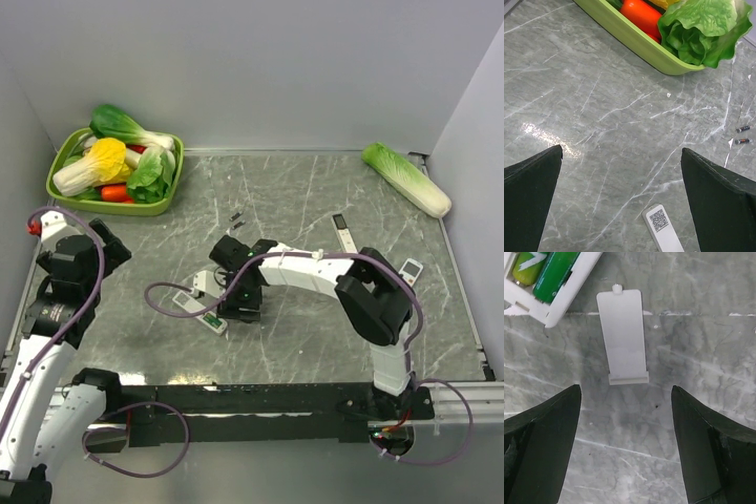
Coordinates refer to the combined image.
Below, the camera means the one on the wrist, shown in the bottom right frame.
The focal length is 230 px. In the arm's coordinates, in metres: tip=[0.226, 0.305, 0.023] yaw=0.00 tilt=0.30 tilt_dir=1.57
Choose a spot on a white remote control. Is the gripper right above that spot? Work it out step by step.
White remote control: pixel (521, 295)
Going straight down, the gripper lands at: (625, 382)
Error right in the image: about -0.046 m
Error up in the image: about 0.066 m
Image right, in the arm's axes = (cos(yaw), sin(yaw)) = (cos(0.00), sin(0.00)) = (1.000, 0.000)
Image up, in the arm's axes = (-sin(yaw), cos(yaw)) = (0.000, 1.000)
Move = error right * image right + error up * image up = -0.046 * (1.000, 0.000) + 0.066 * (0.000, 1.000) = (-0.046, 0.066) m
Target = tip + move = (0.226, 0.305) + (-0.046, 0.066) = (0.180, 0.371) m
Length of the move = sqrt((-0.046)^2 + 0.066^2) = 0.080 m
Lined up (within 0.02 m)? 0.080 >= 0.02, so no
